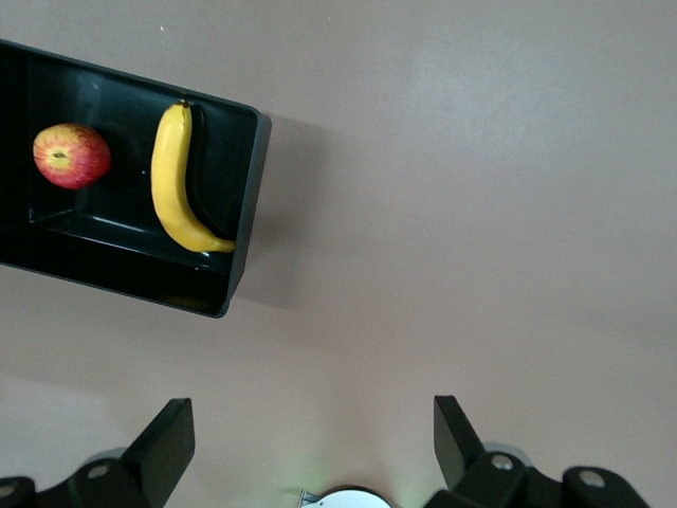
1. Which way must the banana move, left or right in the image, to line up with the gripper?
right
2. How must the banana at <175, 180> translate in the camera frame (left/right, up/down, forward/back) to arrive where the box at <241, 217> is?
right by 9.5 centimeters, down by 5.0 centimeters and back by 5.6 centimeters
